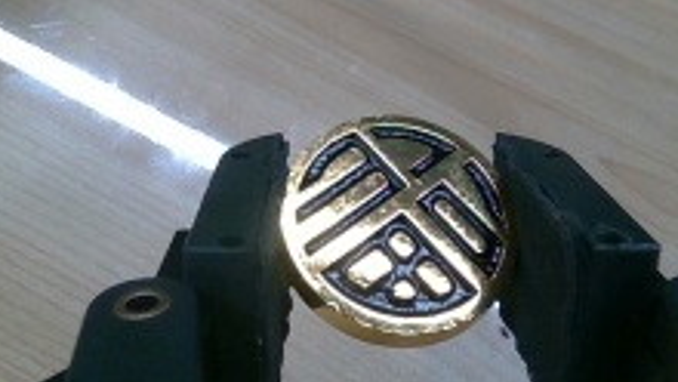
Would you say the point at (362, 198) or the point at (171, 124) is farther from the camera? point at (171, 124)
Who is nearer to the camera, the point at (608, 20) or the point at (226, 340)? point at (226, 340)
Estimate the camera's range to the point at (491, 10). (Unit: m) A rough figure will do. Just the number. 0.24
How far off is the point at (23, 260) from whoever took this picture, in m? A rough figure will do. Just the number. 0.17
